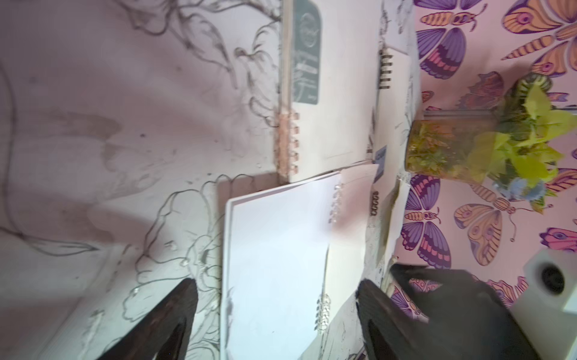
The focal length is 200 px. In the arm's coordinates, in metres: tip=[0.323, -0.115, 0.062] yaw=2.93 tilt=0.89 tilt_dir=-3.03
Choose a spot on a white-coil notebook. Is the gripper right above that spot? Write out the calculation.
White-coil notebook: at (295, 228)
Spot straight below the gripper: (216, 249)
Offset right in the picture: about 0.076 m
Offset up in the picture: about -0.013 m (measured in the arm's xy plane; from this camera angle, the point appears above the landing spot)
Picture right, in the arm's axes = (cos(yaw), sin(yaw)) = (cos(2.93), sin(2.93)) = (-0.978, 0.210)
Picture up, in the arm's axes = (-sin(yaw), cos(yaw)) = (-0.210, -0.978)
Move = offset right * picture right + offset up * picture up = 0.076 * (-0.978, 0.210) + (-0.013) * (-0.210, -0.978) = (-0.072, 0.029) m
Goal = tip + move = (0.323, -0.115) + (-0.072, 0.029) = (0.251, -0.086) m
Length of the move = sqrt((-0.072)^2 + 0.029^2) = 0.078 m
Lined up (within 0.02 m)? 0.078 >= 0.02, so no
